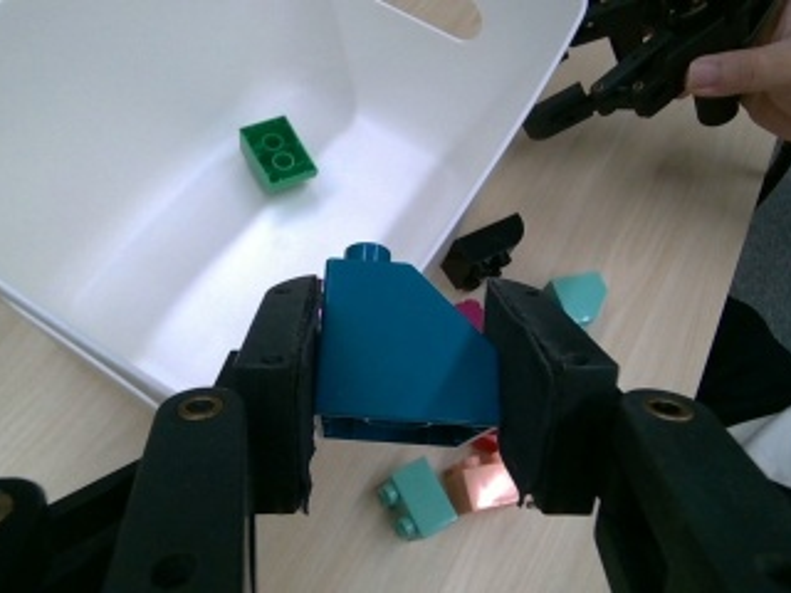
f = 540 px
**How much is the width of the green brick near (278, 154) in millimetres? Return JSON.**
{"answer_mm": 36}

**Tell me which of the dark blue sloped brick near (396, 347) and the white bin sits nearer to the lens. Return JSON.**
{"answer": "dark blue sloped brick"}

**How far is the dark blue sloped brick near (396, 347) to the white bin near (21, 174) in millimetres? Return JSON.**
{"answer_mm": 217}

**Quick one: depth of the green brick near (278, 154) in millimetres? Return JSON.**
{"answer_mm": 328}

